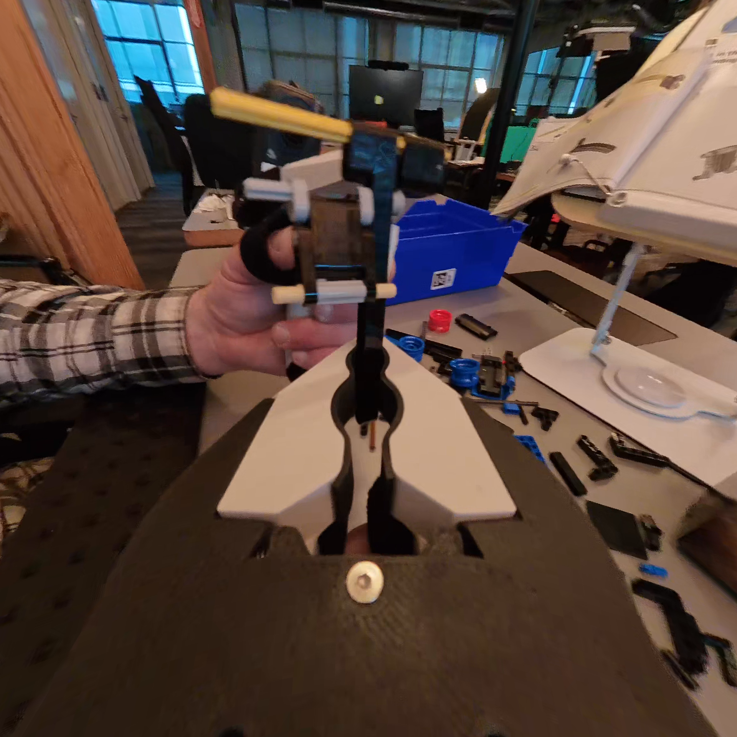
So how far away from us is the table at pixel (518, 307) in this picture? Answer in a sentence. Seen from the camera, the table at pixel (518, 307) lies at a depth of 19.2 inches.
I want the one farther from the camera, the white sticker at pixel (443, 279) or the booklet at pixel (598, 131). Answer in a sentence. Of the white sticker at pixel (443, 279) and the booklet at pixel (598, 131), the more remote from the camera is the white sticker.
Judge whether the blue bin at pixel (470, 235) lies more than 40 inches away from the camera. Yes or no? no
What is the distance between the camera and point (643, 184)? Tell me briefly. The camera sees point (643, 184) at a depth of 10.2 inches.
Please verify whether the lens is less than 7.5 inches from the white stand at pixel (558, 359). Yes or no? no
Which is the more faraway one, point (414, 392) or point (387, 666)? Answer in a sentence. Ranking point (414, 392) and point (387, 666) by depth, the farther comes out as point (414, 392).
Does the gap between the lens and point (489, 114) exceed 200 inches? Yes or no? no
